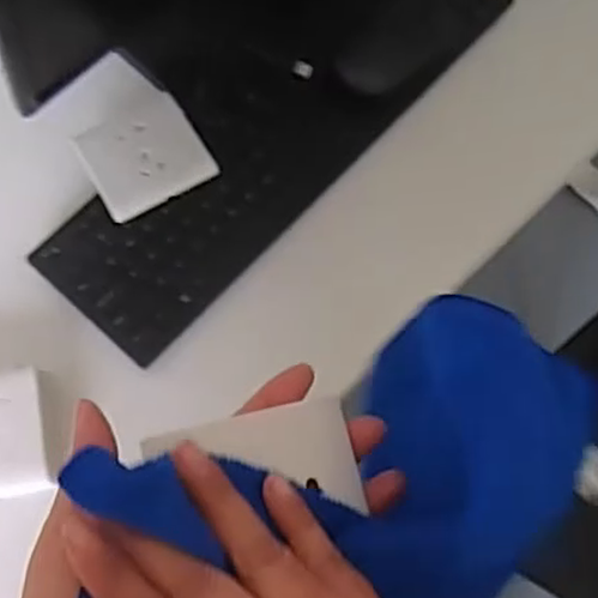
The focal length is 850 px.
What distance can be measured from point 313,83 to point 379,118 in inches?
2.31

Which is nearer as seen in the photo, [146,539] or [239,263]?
[146,539]

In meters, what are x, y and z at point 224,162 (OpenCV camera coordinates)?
(-0.057, -0.105, 0.650)

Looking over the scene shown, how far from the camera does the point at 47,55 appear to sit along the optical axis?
0.64 metres

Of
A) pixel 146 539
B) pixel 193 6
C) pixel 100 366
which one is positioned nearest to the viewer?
pixel 146 539

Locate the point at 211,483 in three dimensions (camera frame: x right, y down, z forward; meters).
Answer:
(-0.032, 0.067, 0.306)

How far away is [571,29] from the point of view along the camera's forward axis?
73.7 centimetres

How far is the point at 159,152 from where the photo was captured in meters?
0.65

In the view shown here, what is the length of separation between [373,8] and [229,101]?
141mm

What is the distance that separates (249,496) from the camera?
1.052 ft

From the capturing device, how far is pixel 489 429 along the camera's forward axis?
33.8 centimetres

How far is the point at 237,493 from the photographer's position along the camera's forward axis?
31.0 cm

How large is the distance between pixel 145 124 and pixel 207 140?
51 mm

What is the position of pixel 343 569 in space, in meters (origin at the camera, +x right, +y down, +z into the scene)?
(0.017, 0.101, 0.314)

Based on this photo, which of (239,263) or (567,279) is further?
(567,279)

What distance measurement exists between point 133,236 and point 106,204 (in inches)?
1.31

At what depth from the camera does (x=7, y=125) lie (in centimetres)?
67.9

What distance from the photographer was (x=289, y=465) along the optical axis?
33.7cm

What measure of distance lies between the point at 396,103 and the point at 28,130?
29.3 cm

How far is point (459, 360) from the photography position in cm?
35.4

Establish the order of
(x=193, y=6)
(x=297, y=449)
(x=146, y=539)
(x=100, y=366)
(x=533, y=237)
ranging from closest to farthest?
(x=146, y=539) → (x=297, y=449) → (x=100, y=366) → (x=193, y=6) → (x=533, y=237)

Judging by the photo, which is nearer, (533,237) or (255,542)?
(255,542)

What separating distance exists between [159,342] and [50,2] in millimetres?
279
